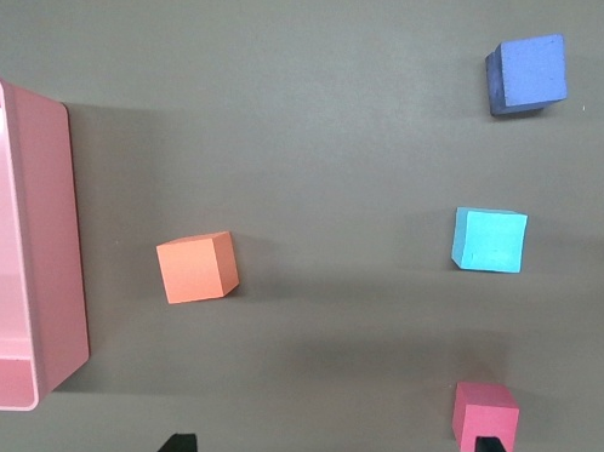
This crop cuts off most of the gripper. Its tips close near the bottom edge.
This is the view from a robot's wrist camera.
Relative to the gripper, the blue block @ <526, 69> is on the right.
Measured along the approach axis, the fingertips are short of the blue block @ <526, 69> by 0.294 metres.
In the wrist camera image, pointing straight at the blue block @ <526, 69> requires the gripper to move up.
